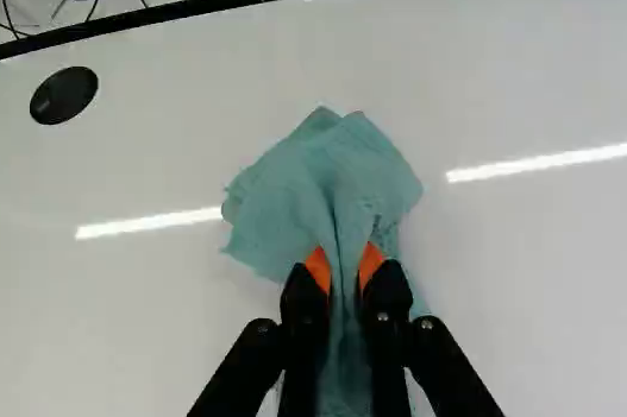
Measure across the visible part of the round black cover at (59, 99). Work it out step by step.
Physical size ~ 8.9 cm
Edge pixels: (38, 121), (90, 69)
Apparent size = sqrt((90 - 38)**2 + (121 - 69)**2) = 74 px
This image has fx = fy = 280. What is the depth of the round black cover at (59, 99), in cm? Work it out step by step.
Depth = focal length * physical size / apparent size = 280 * 8.9 / 74 = 33.7 cm
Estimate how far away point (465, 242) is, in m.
0.25
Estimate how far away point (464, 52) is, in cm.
33.0
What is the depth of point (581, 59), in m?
0.32
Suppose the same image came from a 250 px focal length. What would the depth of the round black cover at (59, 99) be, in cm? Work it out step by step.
Depth = focal length * physical size / apparent size = 250 * 8.9 / 74 = 30.1 cm
